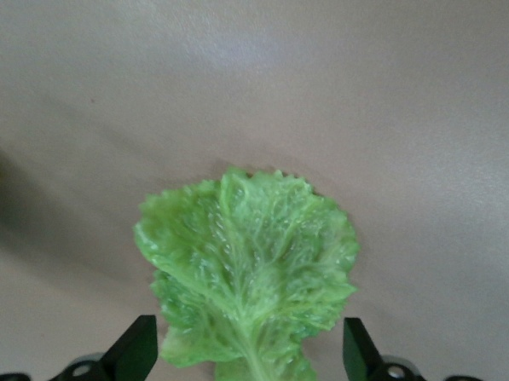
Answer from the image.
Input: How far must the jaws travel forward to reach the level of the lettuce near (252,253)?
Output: 7 mm
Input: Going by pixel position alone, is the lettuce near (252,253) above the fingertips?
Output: yes
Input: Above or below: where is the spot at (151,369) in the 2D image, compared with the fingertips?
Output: below
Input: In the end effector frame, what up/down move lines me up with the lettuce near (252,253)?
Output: up 35 mm
